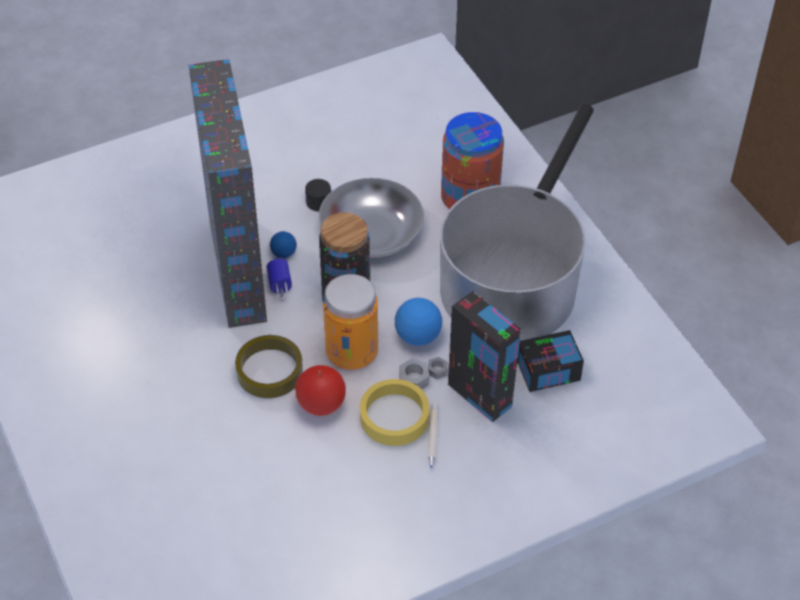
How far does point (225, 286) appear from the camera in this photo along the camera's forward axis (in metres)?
2.037

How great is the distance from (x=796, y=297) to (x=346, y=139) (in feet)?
4.473

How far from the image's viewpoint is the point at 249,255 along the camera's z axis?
2.000 meters

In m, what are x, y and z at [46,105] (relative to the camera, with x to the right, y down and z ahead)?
(-0.865, -0.476, 3.676)

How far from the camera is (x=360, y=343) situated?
6.604ft

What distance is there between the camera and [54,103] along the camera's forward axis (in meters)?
3.681

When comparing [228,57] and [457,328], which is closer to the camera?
[457,328]

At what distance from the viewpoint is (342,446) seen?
6.494 ft

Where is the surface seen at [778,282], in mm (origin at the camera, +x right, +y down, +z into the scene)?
(837, -39, 3322)

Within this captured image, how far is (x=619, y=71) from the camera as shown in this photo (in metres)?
3.638

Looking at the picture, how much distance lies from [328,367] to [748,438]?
0.564m

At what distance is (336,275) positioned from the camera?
205.1 cm

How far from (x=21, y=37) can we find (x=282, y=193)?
1.824 meters

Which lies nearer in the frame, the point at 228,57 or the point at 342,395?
the point at 342,395

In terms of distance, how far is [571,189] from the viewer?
3502 millimetres

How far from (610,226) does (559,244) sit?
1.292 metres

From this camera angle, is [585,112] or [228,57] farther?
[228,57]
